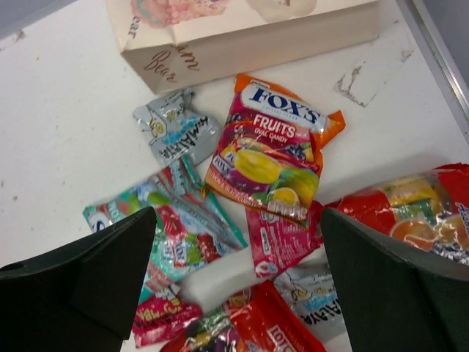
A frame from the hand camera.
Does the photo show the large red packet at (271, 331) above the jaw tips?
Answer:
No
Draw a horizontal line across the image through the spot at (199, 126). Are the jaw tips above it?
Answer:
No
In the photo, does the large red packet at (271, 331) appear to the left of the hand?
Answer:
No
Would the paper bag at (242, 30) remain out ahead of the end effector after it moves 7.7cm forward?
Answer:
Yes
